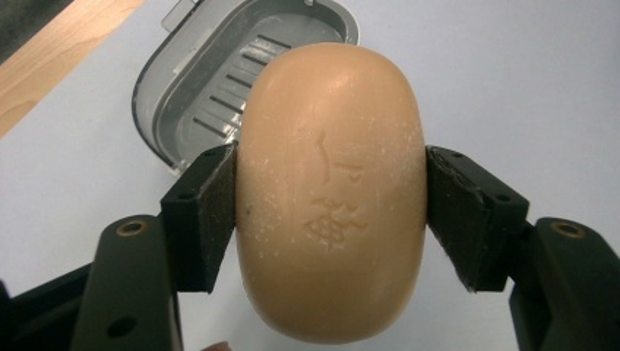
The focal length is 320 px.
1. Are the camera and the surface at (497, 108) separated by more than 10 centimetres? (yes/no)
yes
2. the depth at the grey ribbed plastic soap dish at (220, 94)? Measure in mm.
184 millimetres.
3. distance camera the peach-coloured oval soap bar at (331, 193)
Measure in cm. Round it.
Around 8 centimetres.
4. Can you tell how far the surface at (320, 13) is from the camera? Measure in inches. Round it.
I'd estimate 8 inches.
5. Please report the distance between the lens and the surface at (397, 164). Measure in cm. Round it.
Close to 9 centimetres.
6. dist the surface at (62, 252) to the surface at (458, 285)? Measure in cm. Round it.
24 centimetres
